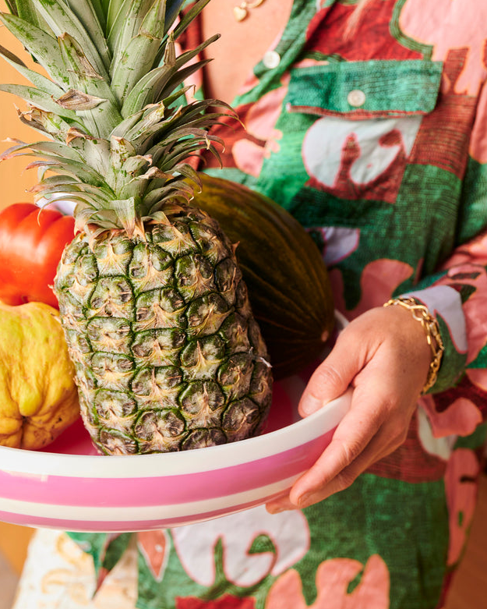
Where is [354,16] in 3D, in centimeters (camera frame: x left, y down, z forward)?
(-12, -31, 74)

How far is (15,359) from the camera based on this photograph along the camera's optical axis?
0.59 metres

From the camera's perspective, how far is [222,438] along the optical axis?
59 cm

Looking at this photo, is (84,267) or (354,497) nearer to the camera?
(84,267)

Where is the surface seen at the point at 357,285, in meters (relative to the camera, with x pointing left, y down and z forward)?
(-0.13, -0.02, 0.79)

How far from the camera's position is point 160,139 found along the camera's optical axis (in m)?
0.57

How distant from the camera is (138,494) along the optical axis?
0.48m

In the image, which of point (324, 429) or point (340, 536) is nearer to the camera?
point (324, 429)

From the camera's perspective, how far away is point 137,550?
0.86 m

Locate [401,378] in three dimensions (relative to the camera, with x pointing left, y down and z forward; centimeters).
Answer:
(-14, 7, 61)

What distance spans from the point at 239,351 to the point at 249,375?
1.0 inches

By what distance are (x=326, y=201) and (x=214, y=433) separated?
0.32 m

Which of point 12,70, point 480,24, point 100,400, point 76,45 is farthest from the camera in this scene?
point 12,70

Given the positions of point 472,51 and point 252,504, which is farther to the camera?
point 472,51

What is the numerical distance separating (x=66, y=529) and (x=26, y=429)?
0.13 m

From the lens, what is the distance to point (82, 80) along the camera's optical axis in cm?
51

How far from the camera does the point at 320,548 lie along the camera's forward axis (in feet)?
2.64

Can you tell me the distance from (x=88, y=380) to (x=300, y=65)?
0.43m

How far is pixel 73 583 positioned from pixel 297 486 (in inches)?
18.8

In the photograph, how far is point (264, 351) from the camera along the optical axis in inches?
24.3

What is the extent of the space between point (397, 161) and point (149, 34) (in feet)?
1.17

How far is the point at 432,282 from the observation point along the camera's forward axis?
78 cm

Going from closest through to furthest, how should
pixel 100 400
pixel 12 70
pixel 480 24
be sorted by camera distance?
1. pixel 100 400
2. pixel 480 24
3. pixel 12 70
